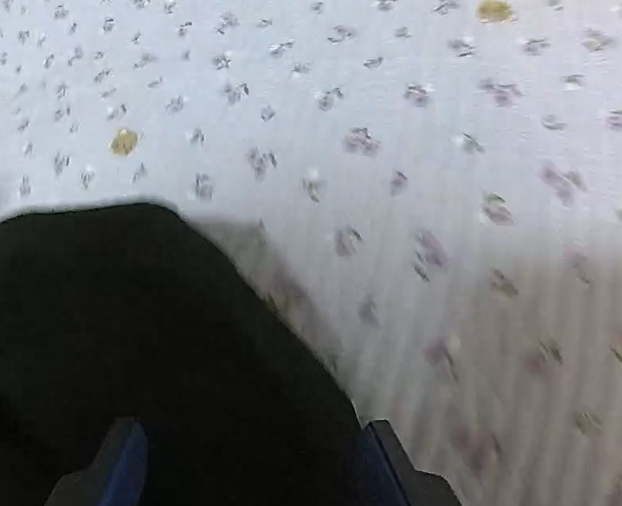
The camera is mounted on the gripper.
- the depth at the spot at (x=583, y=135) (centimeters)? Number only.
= 18.8
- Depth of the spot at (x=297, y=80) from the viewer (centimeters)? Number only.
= 25.2
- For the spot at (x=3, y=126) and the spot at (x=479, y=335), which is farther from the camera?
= spot at (x=3, y=126)
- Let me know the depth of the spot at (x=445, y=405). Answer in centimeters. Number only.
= 17.3
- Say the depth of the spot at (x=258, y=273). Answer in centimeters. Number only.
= 20.9
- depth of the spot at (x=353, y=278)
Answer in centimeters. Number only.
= 19.5
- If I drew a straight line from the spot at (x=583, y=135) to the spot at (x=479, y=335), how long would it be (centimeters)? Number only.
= 9.9
